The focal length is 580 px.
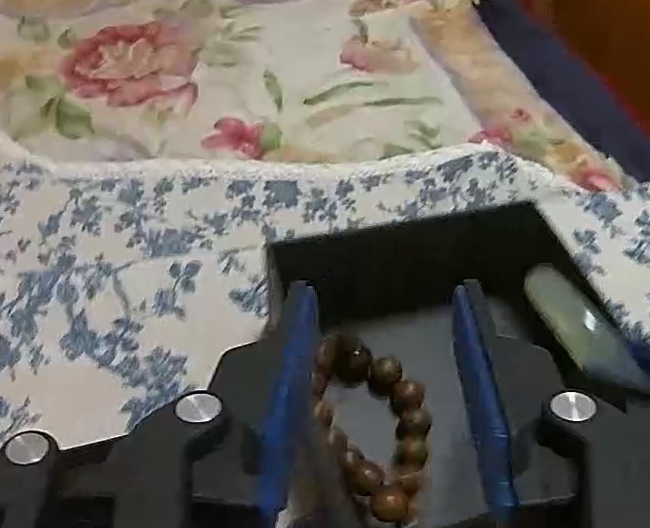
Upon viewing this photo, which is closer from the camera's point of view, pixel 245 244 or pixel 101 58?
pixel 245 244

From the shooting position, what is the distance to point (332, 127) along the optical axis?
2.789 ft

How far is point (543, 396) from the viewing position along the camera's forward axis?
0.090 m

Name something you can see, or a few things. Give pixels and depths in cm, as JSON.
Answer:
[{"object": "bed", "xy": [12, 362], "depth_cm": 24.6}]

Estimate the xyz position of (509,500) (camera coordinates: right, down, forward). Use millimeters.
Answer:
(25, 34, 74)

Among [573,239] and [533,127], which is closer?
[573,239]

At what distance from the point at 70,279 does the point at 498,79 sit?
2.925ft

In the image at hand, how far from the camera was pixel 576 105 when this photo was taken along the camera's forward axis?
940mm

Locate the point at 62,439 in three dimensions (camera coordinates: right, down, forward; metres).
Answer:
(-0.114, 0.080, 0.227)

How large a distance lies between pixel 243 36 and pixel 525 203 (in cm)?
89.2

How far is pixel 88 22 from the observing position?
1013 mm

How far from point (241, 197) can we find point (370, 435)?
50.3 centimetres

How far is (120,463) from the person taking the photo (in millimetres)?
77

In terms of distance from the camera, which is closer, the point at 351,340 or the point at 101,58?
the point at 351,340

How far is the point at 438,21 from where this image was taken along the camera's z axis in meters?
1.099

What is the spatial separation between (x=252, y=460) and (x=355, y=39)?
1.056 metres

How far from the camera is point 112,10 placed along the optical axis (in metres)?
1.046

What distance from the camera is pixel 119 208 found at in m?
0.631
